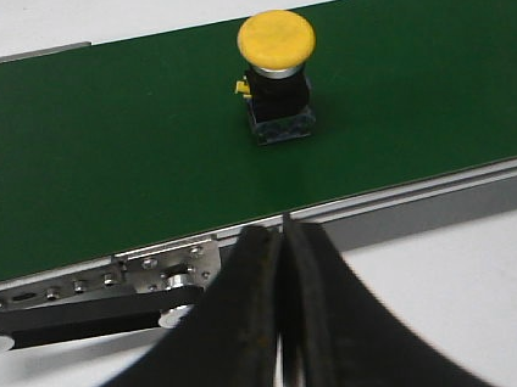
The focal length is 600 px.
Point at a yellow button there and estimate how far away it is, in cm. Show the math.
Position in the image: (274, 40)
Opposite edges: (238, 40), (315, 40)
Span in the image = 315 - 238 = 77 px
Actual span: about 3.7 cm
Depth = focal length * actual span / span in the image = 600 * 3.7 / 77 = 28.8 cm
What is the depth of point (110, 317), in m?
0.31
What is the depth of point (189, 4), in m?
0.51
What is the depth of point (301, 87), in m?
0.32
